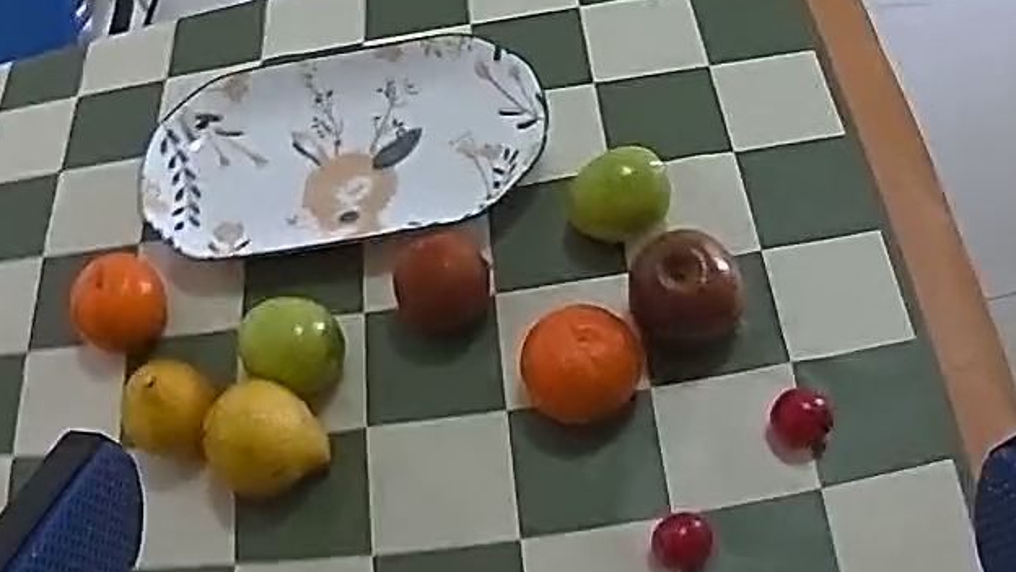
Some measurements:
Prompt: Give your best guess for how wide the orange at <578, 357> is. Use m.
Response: 0.063

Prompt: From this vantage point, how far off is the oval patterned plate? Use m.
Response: 0.657

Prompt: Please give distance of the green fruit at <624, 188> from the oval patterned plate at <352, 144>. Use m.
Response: 0.195

